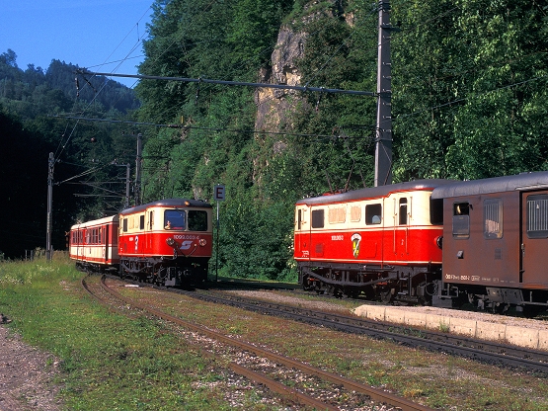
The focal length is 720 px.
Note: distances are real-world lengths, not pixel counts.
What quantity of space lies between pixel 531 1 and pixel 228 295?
16849 millimetres

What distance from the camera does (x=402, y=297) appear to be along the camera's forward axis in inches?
823

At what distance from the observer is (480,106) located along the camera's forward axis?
2335cm

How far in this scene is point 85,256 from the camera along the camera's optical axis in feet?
149

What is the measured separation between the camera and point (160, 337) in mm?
13083

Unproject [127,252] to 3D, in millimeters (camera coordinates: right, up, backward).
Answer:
(-6686, -2146, -32761)

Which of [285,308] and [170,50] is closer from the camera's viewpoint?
[285,308]

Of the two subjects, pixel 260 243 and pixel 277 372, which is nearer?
pixel 277 372

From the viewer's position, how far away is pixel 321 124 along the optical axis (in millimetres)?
40359

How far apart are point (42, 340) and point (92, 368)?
120 inches

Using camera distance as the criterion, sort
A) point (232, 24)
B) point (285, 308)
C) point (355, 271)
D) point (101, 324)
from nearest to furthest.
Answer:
point (101, 324) → point (285, 308) → point (355, 271) → point (232, 24)

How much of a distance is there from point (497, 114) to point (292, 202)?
1614 centimetres

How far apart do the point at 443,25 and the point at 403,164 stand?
6.39 m

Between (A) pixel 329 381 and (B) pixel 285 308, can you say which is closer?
(A) pixel 329 381

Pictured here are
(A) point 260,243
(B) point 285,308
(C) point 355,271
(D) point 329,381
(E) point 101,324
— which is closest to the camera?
(D) point 329,381

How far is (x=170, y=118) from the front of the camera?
77259 mm

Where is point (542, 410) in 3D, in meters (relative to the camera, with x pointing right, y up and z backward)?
(2.83, -2.16, -7.52)

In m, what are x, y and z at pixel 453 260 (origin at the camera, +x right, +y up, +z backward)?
(4.48, -1.37, -17.80)

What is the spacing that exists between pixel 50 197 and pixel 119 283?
20109mm

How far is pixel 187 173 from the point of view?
65363mm

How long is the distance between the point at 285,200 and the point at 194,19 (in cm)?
4099

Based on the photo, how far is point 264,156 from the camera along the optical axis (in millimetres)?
50599

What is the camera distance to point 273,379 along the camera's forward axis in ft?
29.8
